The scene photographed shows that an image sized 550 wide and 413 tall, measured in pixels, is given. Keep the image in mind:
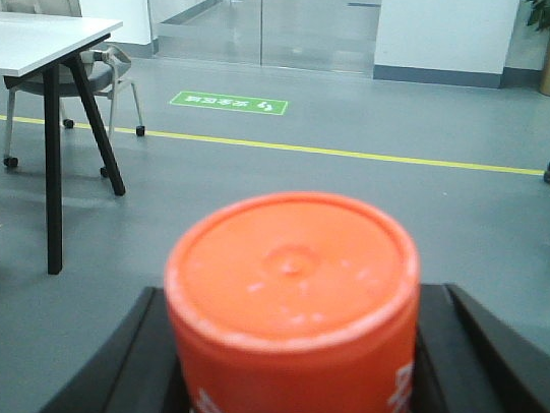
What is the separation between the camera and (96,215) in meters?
2.117

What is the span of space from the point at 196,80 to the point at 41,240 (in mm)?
2120

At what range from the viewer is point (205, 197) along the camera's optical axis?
2.246 meters

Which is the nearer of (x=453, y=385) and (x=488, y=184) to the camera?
(x=453, y=385)

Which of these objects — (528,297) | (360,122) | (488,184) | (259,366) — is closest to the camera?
(259,366)

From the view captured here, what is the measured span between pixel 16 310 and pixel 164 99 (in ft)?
6.729

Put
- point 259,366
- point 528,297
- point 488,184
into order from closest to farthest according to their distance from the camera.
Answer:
point 259,366 → point 528,297 → point 488,184

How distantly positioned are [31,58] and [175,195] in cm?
92.2

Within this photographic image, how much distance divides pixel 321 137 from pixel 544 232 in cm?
127.2

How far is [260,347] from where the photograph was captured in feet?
0.238

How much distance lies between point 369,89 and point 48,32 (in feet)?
8.048

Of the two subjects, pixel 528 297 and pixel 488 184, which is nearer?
pixel 528 297

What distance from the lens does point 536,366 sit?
0.083m

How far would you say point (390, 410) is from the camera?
0.272 ft

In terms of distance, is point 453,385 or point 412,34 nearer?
point 453,385

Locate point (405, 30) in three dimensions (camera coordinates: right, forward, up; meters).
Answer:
(0.974, 3.672, 1.324)

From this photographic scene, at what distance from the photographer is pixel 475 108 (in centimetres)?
335.1

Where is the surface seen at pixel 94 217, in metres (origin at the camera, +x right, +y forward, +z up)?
(-0.742, 2.101, -0.042)

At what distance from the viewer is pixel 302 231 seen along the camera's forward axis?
0.091 meters

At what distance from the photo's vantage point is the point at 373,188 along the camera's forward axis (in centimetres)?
235.0

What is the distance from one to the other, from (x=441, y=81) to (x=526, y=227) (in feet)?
6.669

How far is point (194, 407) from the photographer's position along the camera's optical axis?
87 mm

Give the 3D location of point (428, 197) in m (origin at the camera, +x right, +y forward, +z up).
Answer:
(0.706, 2.282, 0.041)
